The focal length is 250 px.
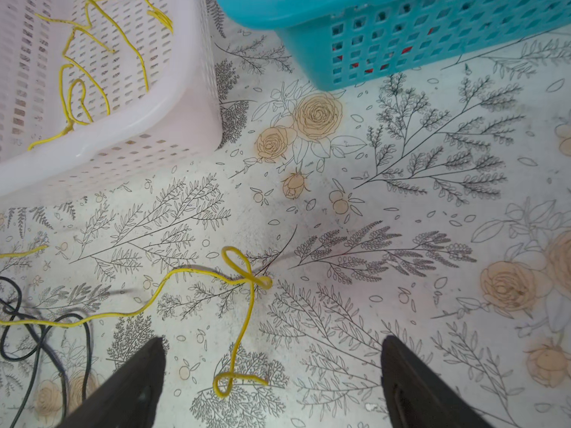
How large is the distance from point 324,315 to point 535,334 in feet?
0.375

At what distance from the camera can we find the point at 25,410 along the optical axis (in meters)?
0.216

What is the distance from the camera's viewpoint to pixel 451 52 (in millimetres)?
173

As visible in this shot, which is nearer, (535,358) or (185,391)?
(535,358)

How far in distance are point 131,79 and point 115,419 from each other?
280 millimetres

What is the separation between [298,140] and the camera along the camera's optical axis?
201mm

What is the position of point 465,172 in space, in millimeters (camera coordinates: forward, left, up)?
(170, -116, 25)

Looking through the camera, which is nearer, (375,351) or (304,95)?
(375,351)

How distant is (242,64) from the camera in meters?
0.226

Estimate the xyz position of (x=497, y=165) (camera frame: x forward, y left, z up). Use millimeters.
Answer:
(166, -133, 29)

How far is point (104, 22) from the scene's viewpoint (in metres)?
0.276

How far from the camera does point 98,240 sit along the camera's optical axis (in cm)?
23.0

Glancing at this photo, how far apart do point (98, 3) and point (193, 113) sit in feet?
0.931

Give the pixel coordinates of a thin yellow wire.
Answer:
(167, 278)

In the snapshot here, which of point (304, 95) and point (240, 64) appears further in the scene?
point (240, 64)

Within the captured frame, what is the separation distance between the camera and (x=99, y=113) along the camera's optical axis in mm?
250

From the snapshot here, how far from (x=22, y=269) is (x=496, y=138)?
0.423 m

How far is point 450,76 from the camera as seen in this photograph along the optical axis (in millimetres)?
183
